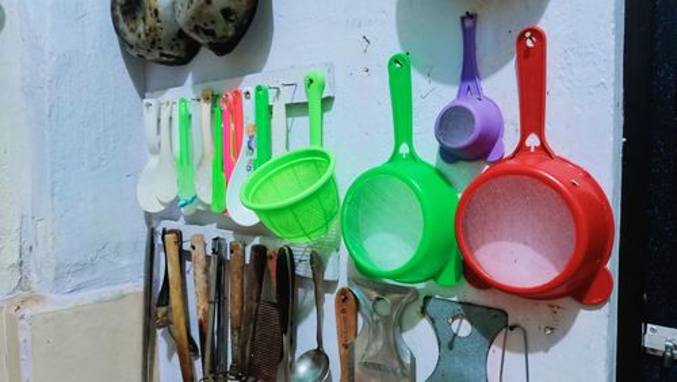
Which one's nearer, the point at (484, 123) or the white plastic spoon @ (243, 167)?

point at (484, 123)

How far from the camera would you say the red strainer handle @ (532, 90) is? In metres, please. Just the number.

1.051

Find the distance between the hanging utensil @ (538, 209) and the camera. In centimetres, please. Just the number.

103.5

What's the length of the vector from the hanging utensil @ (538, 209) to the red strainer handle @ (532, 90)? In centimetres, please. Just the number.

14.6

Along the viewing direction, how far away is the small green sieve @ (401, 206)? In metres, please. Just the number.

1.139

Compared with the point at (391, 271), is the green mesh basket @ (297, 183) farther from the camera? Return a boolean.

True

